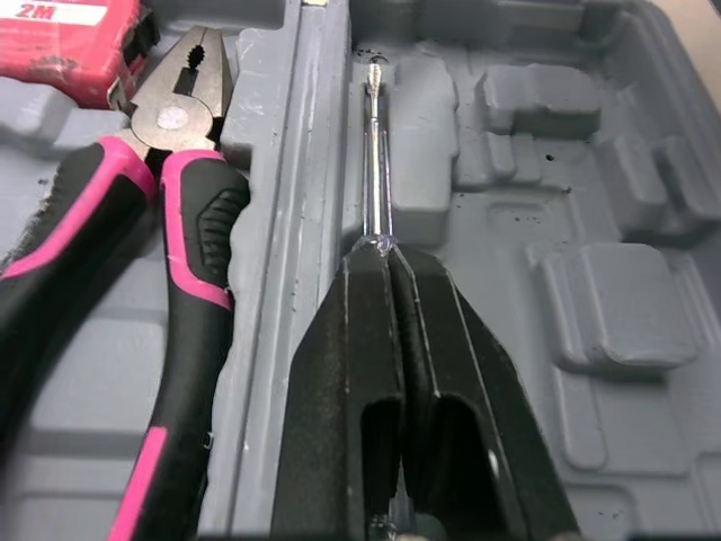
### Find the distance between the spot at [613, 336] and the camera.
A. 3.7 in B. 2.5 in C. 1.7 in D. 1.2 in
A.

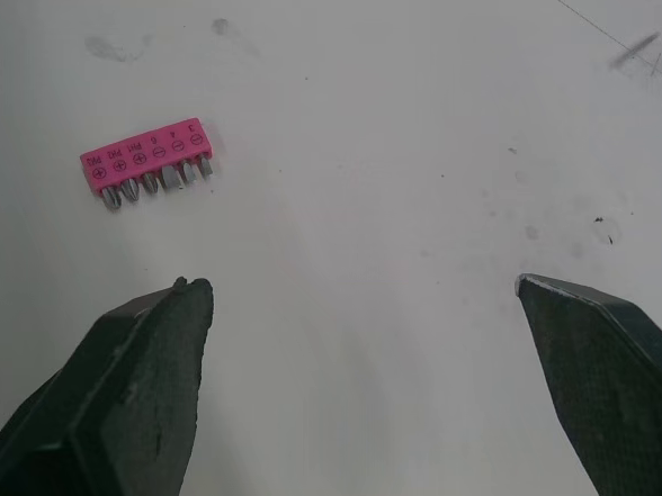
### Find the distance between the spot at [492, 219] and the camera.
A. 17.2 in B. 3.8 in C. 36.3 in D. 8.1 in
D.

